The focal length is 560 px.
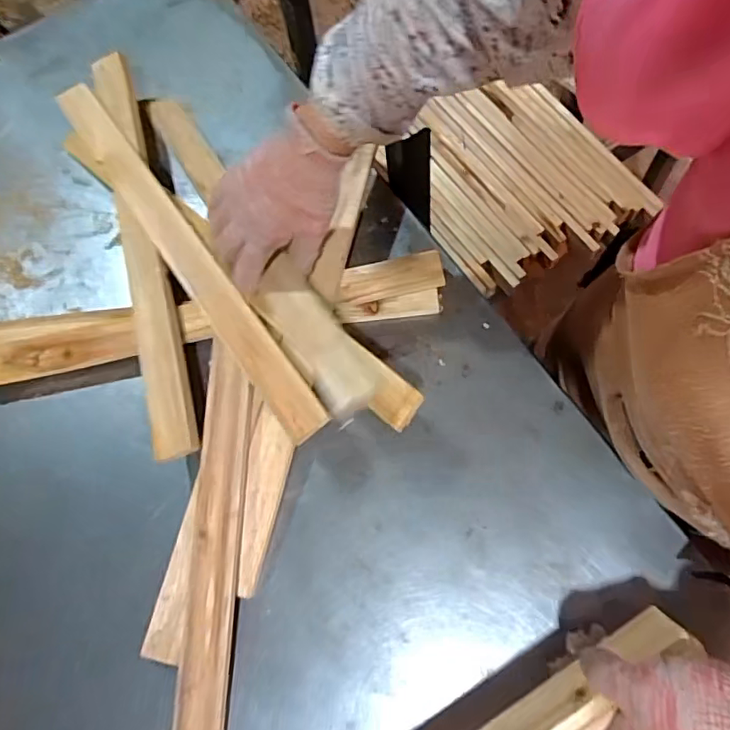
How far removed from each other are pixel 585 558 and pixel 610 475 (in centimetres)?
8.5

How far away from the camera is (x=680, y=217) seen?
229mm

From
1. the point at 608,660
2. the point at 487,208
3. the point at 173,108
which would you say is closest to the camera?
the point at 608,660

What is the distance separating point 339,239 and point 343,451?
0.750 feet

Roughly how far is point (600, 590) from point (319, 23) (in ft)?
6.512

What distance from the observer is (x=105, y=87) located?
67.7 cm

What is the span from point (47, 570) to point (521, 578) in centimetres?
47.8

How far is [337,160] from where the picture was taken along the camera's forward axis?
1.583 ft

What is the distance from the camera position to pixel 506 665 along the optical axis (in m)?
0.521

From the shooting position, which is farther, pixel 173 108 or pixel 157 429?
pixel 173 108

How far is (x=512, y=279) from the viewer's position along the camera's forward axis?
866 millimetres

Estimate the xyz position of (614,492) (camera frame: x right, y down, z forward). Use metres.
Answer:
(0.255, 0.129, 0.553)

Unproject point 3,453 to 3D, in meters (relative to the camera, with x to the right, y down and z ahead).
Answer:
(-0.376, 0.090, 0.636)

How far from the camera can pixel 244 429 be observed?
1.856 ft

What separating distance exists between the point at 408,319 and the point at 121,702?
0.466 meters

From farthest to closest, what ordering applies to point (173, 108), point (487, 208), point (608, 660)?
point (487, 208) → point (173, 108) → point (608, 660)

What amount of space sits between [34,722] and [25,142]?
2.115ft

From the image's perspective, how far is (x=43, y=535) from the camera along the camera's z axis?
629mm

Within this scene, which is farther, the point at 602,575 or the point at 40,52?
the point at 40,52

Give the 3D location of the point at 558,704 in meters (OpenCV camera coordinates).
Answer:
(0.154, 0.265, 0.445)

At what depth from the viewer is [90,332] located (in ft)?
2.058

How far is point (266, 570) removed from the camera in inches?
22.10
